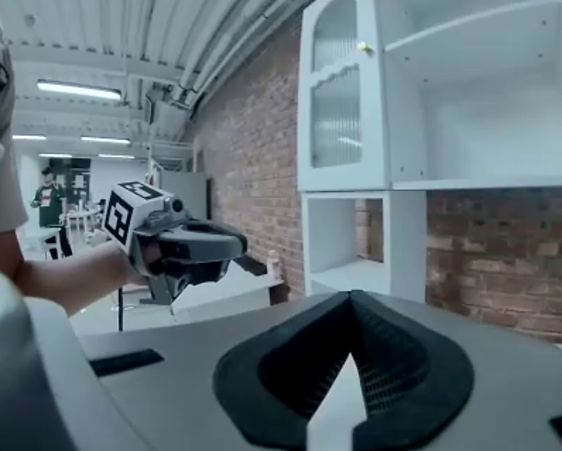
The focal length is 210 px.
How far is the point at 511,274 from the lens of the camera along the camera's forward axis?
385 millimetres

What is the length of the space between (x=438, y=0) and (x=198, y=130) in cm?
349.5

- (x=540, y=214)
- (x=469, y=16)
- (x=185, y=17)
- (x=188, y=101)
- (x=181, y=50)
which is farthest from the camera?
(x=188, y=101)

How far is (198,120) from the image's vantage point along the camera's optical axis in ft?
10.817

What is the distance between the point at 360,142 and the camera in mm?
431

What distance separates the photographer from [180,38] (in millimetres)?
1934

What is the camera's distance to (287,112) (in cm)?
122.4

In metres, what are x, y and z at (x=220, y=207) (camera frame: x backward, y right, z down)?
(-2.330, -0.633, -0.182)

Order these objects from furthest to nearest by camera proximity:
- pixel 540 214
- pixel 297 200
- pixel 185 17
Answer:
1. pixel 185 17
2. pixel 297 200
3. pixel 540 214

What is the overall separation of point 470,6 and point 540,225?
0.715 m

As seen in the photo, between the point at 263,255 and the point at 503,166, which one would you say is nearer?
the point at 503,166

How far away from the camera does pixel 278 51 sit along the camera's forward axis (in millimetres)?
1292

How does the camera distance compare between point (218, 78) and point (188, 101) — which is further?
point (188, 101)

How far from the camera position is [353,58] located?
40.1cm

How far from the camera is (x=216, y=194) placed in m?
2.436

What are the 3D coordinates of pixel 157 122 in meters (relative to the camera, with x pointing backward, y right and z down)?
(-3.723, -2.418, -1.786)

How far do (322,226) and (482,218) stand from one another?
497 mm

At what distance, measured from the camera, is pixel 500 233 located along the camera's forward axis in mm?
403

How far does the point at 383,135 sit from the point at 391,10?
41.9cm

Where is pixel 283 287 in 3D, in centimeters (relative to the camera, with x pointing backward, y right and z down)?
(-142.0, 0.5, 40.2)

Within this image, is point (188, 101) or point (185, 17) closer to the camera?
point (185, 17)

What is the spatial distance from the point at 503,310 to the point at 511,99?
2.045 ft

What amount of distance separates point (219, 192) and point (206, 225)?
83.93 inches
